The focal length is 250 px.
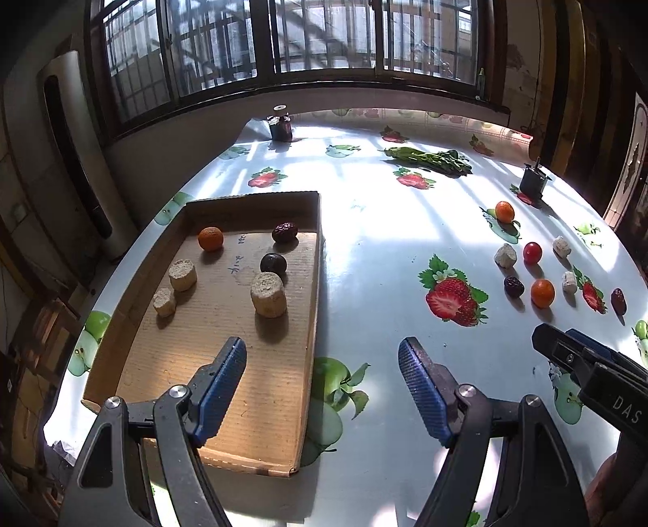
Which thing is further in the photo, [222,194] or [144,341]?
[222,194]

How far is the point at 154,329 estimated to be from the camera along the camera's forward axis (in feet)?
0.70

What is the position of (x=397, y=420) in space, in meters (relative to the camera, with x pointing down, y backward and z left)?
(0.108, -0.154, -0.055)

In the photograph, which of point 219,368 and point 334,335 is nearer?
point 219,368

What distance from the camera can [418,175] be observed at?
1.339ft

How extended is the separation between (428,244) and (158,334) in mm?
317

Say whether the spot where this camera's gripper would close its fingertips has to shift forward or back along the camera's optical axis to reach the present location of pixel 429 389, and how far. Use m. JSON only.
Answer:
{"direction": "back", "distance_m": 0.054}

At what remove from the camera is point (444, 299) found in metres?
0.22

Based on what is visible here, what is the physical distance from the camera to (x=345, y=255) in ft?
0.90

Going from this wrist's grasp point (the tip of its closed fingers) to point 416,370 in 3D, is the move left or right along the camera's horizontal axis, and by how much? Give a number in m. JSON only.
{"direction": "right", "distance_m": 0.038}

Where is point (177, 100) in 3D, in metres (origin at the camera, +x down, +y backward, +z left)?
(-1.089, -1.091, 0.920)

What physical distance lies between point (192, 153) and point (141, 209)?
72.7cm

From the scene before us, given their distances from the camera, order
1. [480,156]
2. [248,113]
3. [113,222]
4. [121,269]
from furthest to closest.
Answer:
[113,222] > [248,113] > [480,156] > [121,269]

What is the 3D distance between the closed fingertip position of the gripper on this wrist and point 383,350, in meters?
0.09

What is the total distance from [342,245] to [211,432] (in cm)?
24.4

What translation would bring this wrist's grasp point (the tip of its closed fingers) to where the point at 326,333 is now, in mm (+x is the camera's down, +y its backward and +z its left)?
(17, -80, -3)

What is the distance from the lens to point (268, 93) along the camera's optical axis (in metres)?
1.01

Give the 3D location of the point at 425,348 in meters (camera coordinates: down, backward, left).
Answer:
(0.064, -0.192, -0.087)

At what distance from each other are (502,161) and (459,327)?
58.8 cm

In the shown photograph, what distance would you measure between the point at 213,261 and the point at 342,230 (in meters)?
0.16

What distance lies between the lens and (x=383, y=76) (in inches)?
38.78

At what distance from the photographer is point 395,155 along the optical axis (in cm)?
44.3

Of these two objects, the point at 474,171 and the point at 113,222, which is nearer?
the point at 474,171

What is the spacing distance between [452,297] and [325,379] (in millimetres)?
147

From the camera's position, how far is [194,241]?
0.31m

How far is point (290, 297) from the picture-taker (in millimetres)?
234

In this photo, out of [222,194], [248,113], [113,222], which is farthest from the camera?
[113,222]
